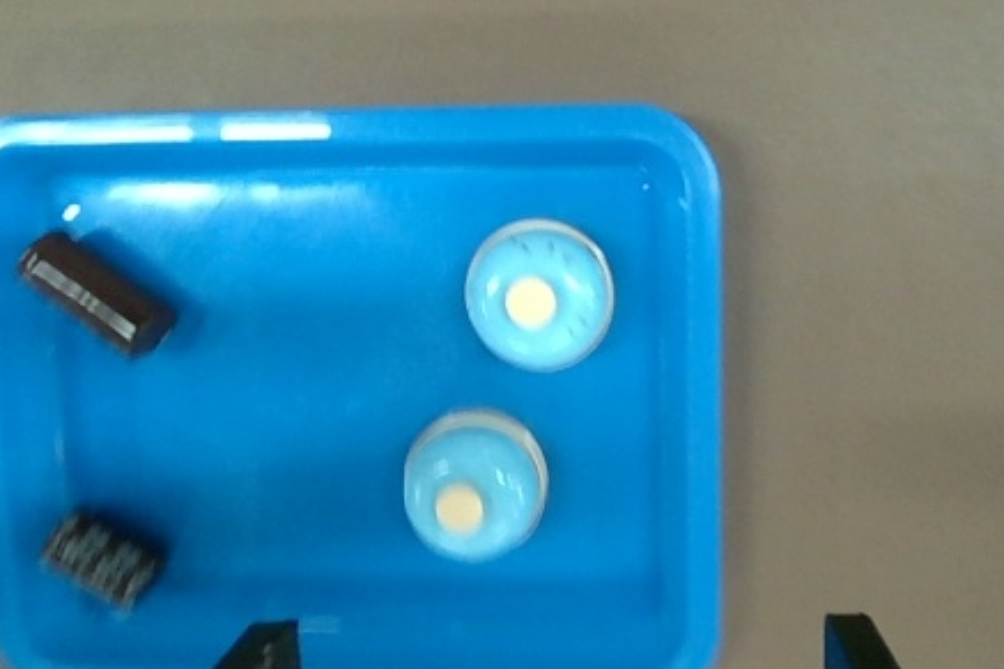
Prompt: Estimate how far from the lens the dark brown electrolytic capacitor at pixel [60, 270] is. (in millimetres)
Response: ~384 millimetres

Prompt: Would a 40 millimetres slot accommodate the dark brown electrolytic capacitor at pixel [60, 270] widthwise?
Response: yes

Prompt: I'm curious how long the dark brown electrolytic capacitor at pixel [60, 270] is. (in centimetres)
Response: ~7 centimetres

